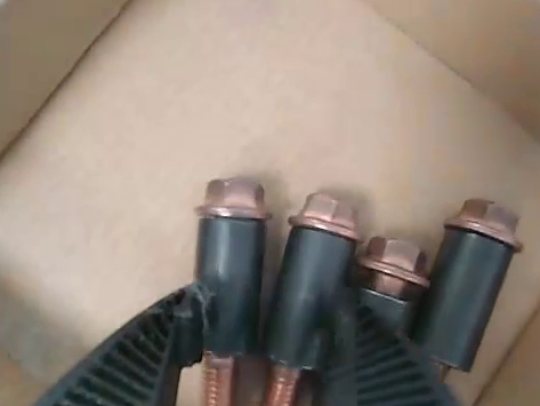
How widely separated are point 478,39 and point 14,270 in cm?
17.0

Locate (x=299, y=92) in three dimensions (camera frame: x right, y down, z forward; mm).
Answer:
(10, -39, 184)

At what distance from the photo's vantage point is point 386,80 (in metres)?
0.188

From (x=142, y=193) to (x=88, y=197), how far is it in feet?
0.059

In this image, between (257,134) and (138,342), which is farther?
(257,134)

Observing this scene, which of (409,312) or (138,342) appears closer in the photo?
(138,342)

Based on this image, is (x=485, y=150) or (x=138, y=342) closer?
(x=138, y=342)

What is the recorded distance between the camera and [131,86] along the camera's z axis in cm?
17.9

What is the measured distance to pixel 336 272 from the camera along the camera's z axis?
15.5 cm

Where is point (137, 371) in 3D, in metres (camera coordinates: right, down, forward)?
(-0.024, 0.030, 0.092)

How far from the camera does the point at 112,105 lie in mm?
177

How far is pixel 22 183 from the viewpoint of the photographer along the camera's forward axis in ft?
0.560

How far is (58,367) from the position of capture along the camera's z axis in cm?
16.2

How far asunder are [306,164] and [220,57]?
48 millimetres

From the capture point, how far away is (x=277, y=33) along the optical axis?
18.6 cm

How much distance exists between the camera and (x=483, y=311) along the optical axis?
160 mm

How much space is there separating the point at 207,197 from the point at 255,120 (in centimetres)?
3.6

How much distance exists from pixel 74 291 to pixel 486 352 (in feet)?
0.461

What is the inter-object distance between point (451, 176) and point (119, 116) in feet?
0.386

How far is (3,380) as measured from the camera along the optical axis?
0.146 meters

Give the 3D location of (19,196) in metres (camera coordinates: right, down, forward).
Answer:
(-0.084, -0.002, 0.170)
